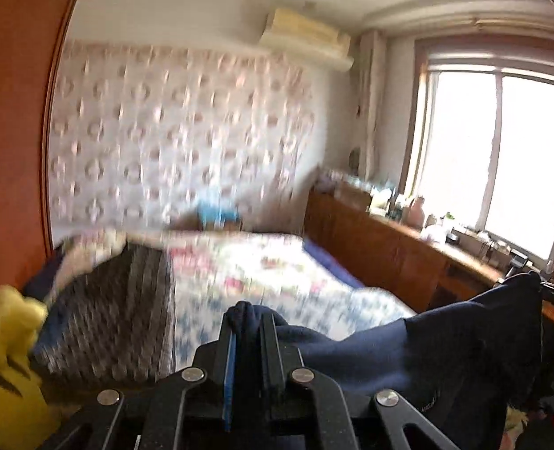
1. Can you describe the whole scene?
This is a bedroom with a bed covered in a patterned spread, set against a tufted pale headboard wall. A long wooden counter holding assorted items runs below a bright window on the right. Dark blue fabric is in the foreground, close to the black gripper.
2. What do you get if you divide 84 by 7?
84 divided by 7 is 12.
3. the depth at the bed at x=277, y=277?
roughly 1.26 meters
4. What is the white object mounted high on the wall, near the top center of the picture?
An air conditioner
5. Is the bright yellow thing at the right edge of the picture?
No, it's at the left edge.
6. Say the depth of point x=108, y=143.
roughly 1.73 meters
